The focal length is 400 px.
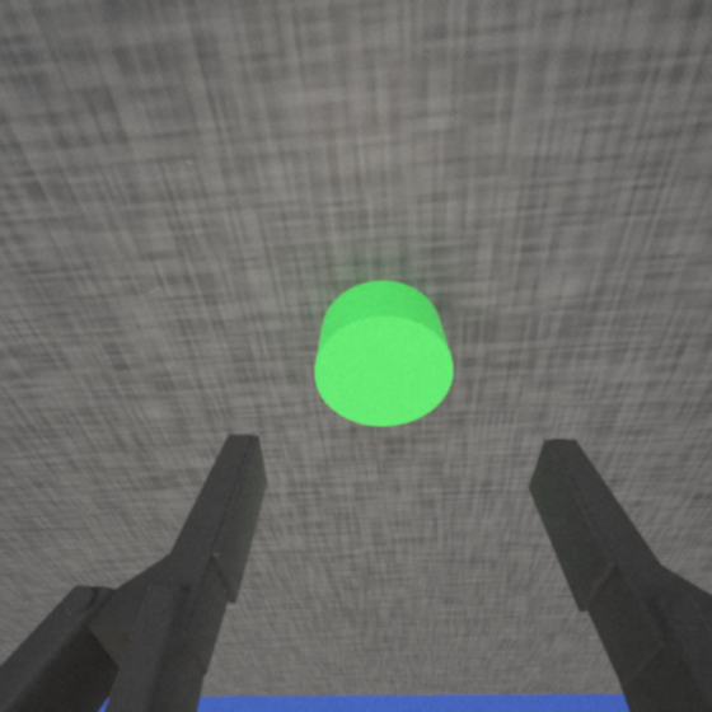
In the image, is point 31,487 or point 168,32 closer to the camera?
point 168,32

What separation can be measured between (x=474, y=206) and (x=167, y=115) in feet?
0.349

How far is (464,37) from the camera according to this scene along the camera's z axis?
0.116 m

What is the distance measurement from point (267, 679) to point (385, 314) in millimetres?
457

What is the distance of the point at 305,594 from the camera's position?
309 millimetres

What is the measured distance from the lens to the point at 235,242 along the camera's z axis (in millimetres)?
152

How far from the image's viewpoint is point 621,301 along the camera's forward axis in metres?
0.163

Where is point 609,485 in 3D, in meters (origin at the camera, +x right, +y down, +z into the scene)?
(0.144, 0.073, 0.228)

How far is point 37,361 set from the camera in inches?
7.32

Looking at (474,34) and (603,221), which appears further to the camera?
(603,221)

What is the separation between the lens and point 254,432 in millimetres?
210

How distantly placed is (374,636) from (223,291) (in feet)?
1.101

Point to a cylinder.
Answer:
(383, 355)

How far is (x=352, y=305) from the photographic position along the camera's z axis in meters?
0.149

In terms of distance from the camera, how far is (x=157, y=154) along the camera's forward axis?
0.443 ft

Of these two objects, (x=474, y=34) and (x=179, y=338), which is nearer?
(x=474, y=34)

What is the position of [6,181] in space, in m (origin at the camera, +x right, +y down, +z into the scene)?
(-0.122, -0.061, 0.141)
